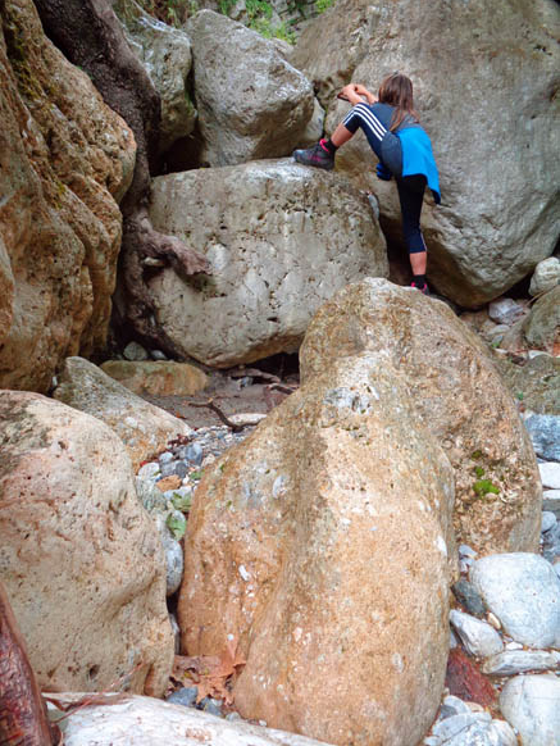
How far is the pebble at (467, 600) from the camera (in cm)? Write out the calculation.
Opposite edges: (455, 582), (484, 617)
Real size ≈ 18.6 cm
Size in pixels = √((484 - 455)² + (617 - 582)²) = 45 px
Focal length ≈ 570 px
Distance from the camera = focal length × real size / size in pixels = 570 × 18.6 / 45 = 235.6 cm
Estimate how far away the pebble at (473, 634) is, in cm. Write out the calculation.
Opposite edges: (459, 609), (490, 657)
Real size ≈ 21.9 cm
Size in pixels = √((490 - 459)² + (657 - 609)²) = 57 px
Distance from the camera = focal length × real size / size in pixels = 570 × 21.9 / 57 = 219.0 cm
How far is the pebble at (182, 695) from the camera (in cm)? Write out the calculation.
Opposite edges: (167, 697), (197, 697)
Real size ≈ 9.8 cm
Size in pixels = 197 - 167 = 30 px
Distance from the camera = focal length × real size / size in pixels = 570 × 9.8 / 30 = 186.2 cm
